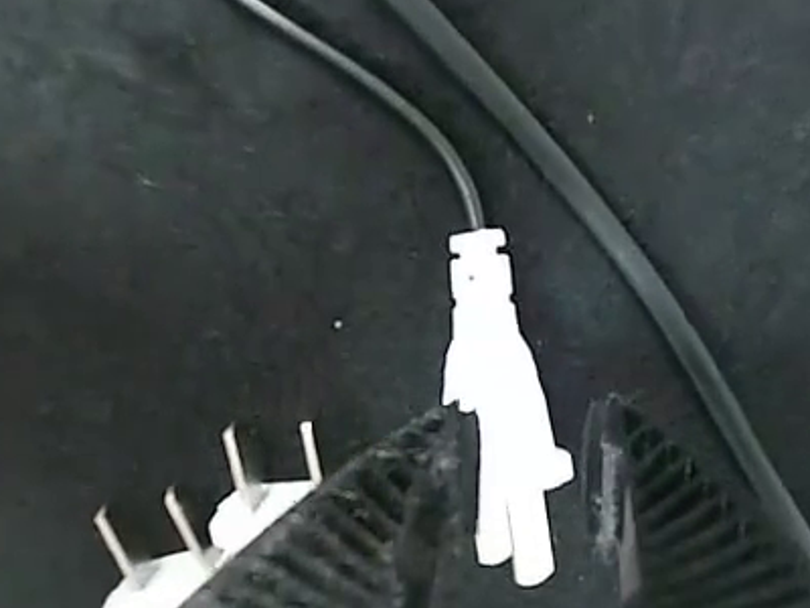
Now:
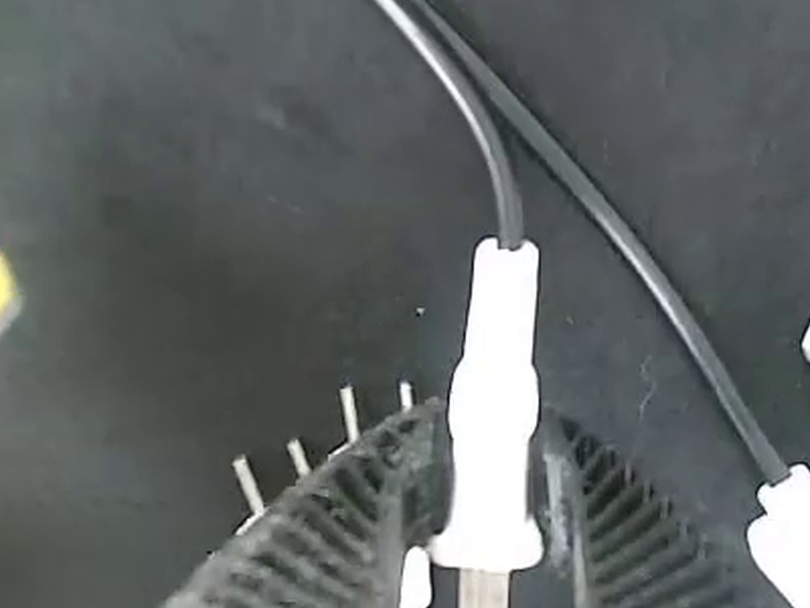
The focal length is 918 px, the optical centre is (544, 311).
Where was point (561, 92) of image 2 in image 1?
[529, 30]
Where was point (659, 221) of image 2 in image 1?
[661, 218]
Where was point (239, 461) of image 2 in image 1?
[100, 515]
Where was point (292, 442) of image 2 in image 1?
[168, 491]
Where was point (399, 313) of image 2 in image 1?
[306, 329]
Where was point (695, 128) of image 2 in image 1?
[719, 89]
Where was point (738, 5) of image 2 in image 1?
out of view
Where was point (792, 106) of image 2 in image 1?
out of view
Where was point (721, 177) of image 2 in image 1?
[752, 159]
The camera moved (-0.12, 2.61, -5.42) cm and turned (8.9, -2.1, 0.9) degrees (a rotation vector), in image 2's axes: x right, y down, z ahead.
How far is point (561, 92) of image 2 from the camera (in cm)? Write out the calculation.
Same point in image 1: (529, 30)
Lens distortion: small
With the camera's turn undone = (529, 30) rotated by (-8.9, 2.1, -0.9) degrees = (559, 180)
Parallax in y = 180 - 92 = 88 px
Pixels from centre = 180 - 311 = -131 px
Depth = (focal length · move down - pixels from centre · move ahead) / parallax = (918 · 2.61 - (-131) · (-5.42)) / 88 = (2395.98 - 710.02) / 88 = 1685.96 / 88 = 19.2 cm
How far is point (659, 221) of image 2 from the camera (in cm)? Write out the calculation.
Same point in image 1: (661, 218)
Lens distortion: small
With the camera's turn undone = (661, 218) rotated by (-8.9, 2.1, -0.9) degrees = (695, 359)
Parallax in y = 359 - 221 = 138 px
Pixels from centre = 359 - 311 = 48 px
Depth = (focal length · move down - pixels from centre · move ahead) / parallax = (918 · 2.61 - 48 · (-5.42)) / 138 = (2395.98 - (-260.16)) / 138 = 2656.14 / 138 = 19.2 cm
